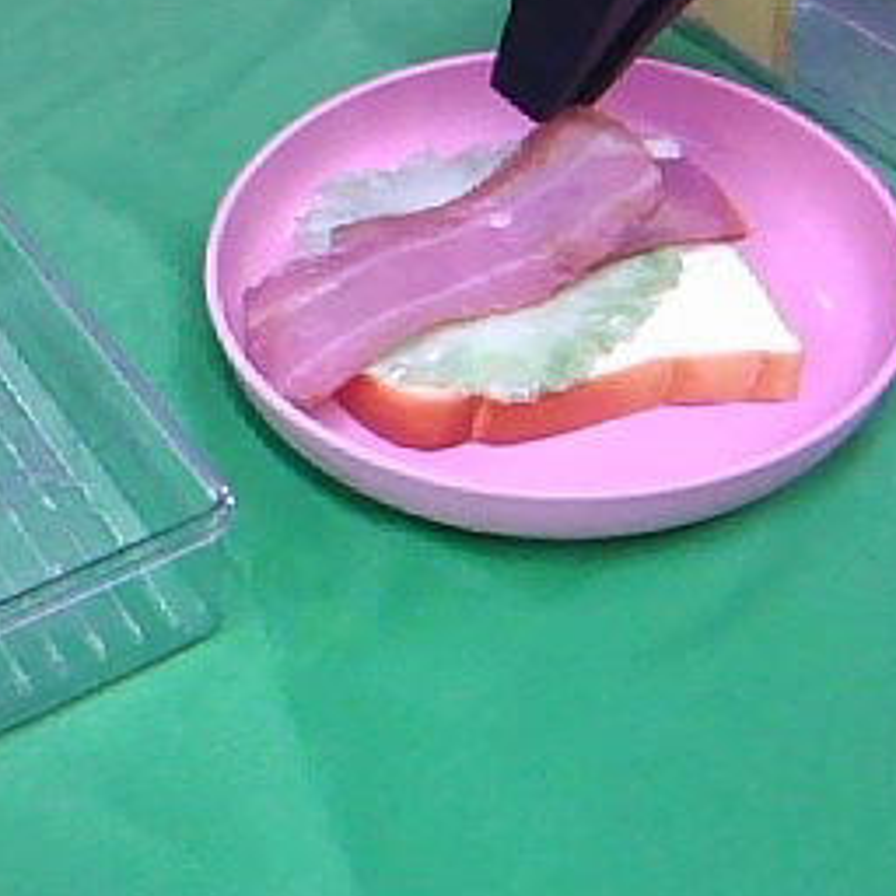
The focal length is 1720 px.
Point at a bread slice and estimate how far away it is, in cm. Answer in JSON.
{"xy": [715, 341], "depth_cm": 50.0}
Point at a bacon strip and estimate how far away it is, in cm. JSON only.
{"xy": [582, 201], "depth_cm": 52.6}
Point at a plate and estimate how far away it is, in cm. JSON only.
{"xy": [831, 246], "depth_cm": 53.6}
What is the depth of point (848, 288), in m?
0.524
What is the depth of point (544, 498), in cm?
45.4
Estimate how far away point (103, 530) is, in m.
0.490
